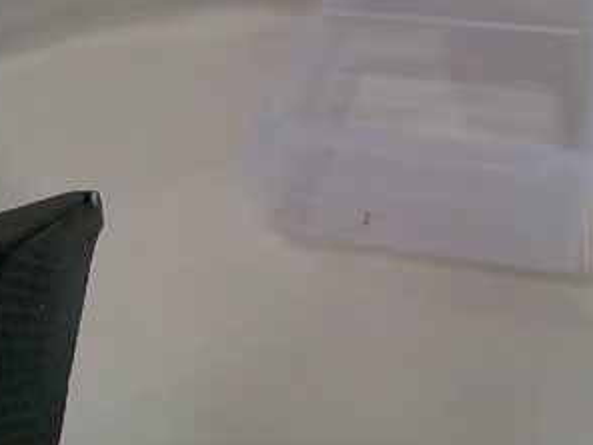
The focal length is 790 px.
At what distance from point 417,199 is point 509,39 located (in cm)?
9.5

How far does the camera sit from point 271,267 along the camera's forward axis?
0.755ft

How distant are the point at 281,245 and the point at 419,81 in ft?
0.297

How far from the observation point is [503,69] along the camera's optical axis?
284 mm

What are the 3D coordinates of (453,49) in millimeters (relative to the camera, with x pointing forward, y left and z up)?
(296, -60, 67)

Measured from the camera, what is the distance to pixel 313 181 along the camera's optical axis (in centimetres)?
25.1

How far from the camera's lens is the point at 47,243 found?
83mm

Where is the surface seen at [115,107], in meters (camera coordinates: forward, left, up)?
(0.289, 0.066, 0.043)

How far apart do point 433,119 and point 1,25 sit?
0.196m

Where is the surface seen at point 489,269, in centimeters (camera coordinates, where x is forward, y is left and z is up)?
(22.3, -5.4, -1.3)

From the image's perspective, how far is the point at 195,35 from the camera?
0.318m

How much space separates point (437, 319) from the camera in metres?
0.213

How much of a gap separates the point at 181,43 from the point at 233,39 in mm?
22

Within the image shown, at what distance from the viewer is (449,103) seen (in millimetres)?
274

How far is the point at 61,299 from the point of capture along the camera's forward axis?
8.8 cm

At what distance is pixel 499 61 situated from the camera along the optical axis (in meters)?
0.289

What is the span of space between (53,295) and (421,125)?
199 mm

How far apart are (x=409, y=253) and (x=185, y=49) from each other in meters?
0.137

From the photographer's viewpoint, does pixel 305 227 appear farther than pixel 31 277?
Yes
